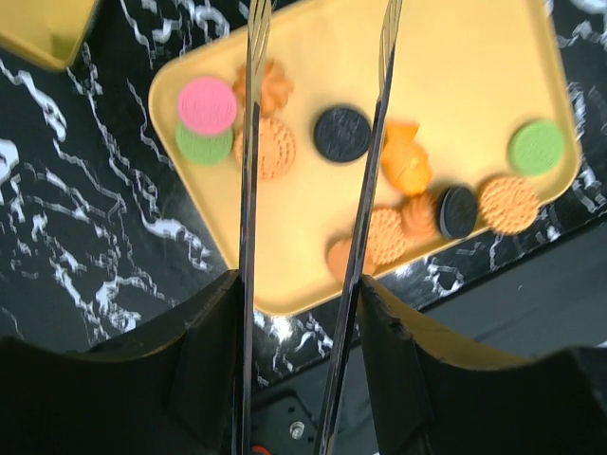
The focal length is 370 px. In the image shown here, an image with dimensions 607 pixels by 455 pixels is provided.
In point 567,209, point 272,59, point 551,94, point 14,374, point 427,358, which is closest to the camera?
point 14,374

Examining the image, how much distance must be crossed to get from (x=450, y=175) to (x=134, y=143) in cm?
26.2

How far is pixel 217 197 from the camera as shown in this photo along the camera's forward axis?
0.30m

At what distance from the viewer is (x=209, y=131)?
271 mm

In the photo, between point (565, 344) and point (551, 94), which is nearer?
point (551, 94)

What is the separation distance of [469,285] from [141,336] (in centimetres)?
32.6

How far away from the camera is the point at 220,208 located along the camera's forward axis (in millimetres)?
306

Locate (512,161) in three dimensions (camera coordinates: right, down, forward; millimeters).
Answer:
(176, -59, 310)

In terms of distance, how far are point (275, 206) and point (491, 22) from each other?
0.22 meters

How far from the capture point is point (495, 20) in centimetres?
28.6

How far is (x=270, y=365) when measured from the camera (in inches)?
13.73

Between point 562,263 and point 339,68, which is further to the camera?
point 562,263

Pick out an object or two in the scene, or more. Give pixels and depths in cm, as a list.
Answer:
- pink cookie [207,103]: 27.3 cm
- orange fish-shaped cookie [408,161]: 29.2 cm
- black cookie [342,133]: 28.7 cm

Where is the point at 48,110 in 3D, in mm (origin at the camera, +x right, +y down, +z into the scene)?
(-197, -93, 282)

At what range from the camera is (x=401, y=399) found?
8.1 cm

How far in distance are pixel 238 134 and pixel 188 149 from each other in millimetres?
40

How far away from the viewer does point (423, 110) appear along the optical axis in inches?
11.78

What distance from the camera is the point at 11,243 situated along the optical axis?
0.30 meters
